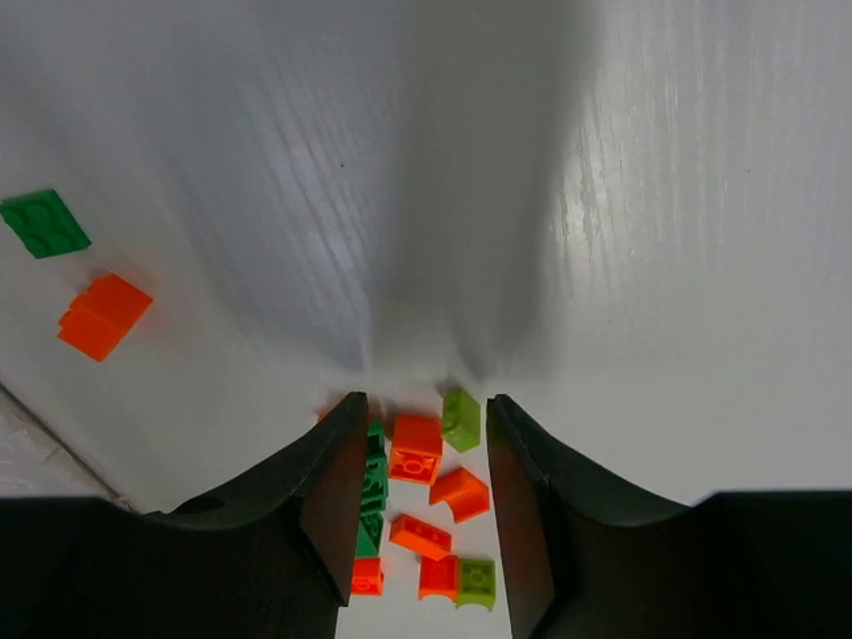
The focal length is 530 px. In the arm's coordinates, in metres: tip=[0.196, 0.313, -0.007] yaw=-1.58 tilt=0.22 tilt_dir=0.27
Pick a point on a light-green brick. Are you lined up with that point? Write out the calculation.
Light-green brick: at (461, 418)
Spot straight below the gripper: (428, 374)
Offset right in the image: about 0.011 m
Offset up in the image: about -0.009 m
Image right, in the arm's axes = (cos(yaw), sin(yaw)) = (cos(-1.58), sin(-1.58)) = (-0.009, -1.000)
Image up, in the arm's axes = (-sin(yaw), cos(yaw)) = (1.000, -0.009)
Move = offset right * image right + offset up * image up = 0.011 * (-0.009, -1.000) + (-0.009) * (1.000, -0.009) = (-0.009, -0.011) m
New position = tip + move = (0.196, 0.313) + (-0.009, -0.011) = (0.187, 0.302) m
Distance to move = sqrt((-0.009)^2 + (-0.011)^2) = 0.014 m
Lined up (within 0.02 m)? 0.014 < 0.02, so yes
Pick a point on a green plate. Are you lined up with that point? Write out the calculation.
Green plate: at (44, 222)
Spot straight below the gripper: (428, 374)
Offset right in the image: about -0.097 m
Offset up in the image: about 0.047 m
Image right, in the arm's axes = (cos(yaw), sin(yaw)) = (cos(-1.58), sin(-1.58)) = (-0.009, -1.000)
Image up, in the arm's axes = (-sin(yaw), cos(yaw)) = (1.000, -0.009)
Move = offset right * image right + offset up * image up = -0.097 * (-0.009, -1.000) + 0.047 * (1.000, -0.009) = (0.048, 0.097) m
New position = tip + move = (0.196, 0.313) + (0.048, 0.097) = (0.244, 0.410) m
Distance to move = sqrt(0.048^2 + 0.097^2) = 0.108 m
Lined up (within 0.02 m)? 0.108 >= 0.02, so no
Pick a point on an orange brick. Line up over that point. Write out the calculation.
Orange brick: at (104, 314)
Spot straight below the gripper: (428, 374)
Offset right in the image: about -0.085 m
Offset up in the image: about 0.026 m
Image right, in the arm's axes = (cos(yaw), sin(yaw)) = (cos(-1.58), sin(-1.58)) = (-0.009, -1.000)
Image up, in the arm's axes = (-sin(yaw), cos(yaw)) = (1.000, -0.009)
Move = offset right * image right + offset up * image up = -0.085 * (-0.009, -1.000) + 0.026 * (1.000, -0.009) = (0.027, 0.085) m
New position = tip + move = (0.196, 0.313) + (0.027, 0.085) = (0.223, 0.398) m
Distance to move = sqrt(0.027^2 + 0.085^2) = 0.089 m
Already lined up (within 0.02 m)? 0.089 >= 0.02, so no
